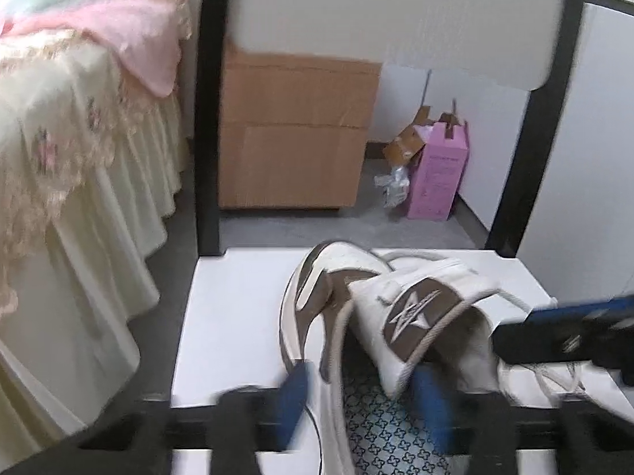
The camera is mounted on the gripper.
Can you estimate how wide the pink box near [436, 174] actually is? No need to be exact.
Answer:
15 centimeters or so.
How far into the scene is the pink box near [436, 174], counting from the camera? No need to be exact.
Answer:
It's about 119 centimeters away.
